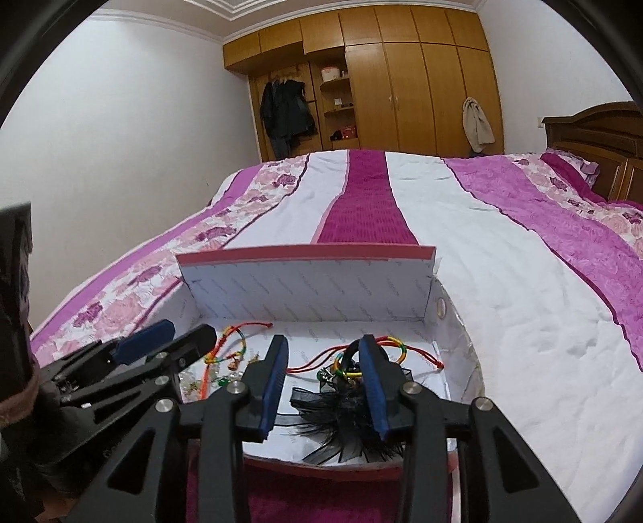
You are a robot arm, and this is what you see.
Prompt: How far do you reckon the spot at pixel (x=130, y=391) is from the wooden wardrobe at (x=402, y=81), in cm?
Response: That's roughly 275.2 centimetres.

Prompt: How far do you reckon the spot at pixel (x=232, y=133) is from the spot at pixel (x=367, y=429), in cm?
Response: That's roughly 307.6 centimetres.

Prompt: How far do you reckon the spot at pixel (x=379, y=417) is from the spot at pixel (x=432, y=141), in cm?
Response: That's roughly 264.2 centimetres.

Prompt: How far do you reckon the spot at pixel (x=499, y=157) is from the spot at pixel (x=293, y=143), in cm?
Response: That's roughly 253.7 centimetres.

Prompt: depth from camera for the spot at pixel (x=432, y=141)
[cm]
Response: It's roughly 201.0 centimetres from the lens.

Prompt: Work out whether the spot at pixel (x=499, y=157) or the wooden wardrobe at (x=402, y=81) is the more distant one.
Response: The wooden wardrobe at (x=402, y=81).

